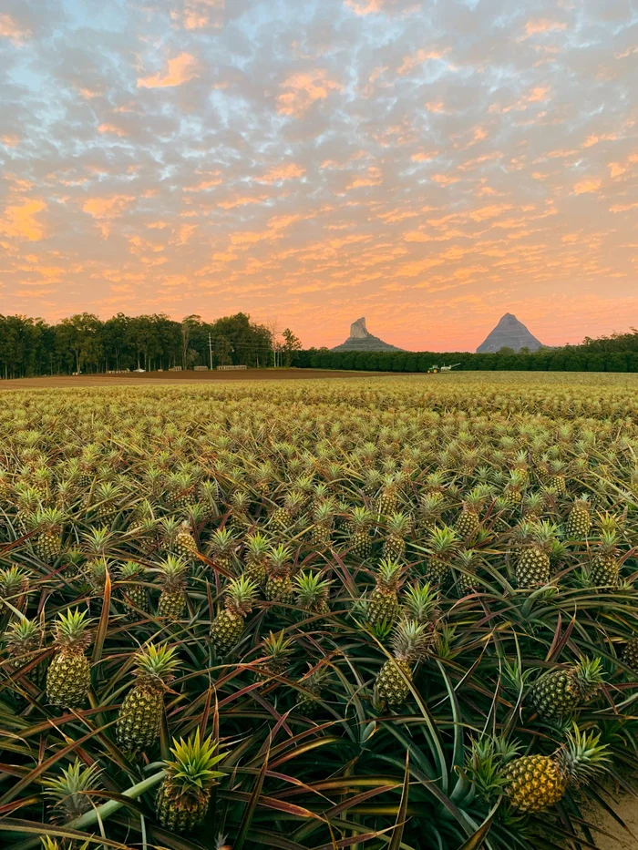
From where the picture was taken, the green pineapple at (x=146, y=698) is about 139.8 cm away.
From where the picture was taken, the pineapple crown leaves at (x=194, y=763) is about 118.9 cm away.
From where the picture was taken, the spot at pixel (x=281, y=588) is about 209.4 cm away.
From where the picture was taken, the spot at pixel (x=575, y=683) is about 164.4 cm away.
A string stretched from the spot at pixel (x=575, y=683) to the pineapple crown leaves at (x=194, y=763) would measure 110.4 cm.
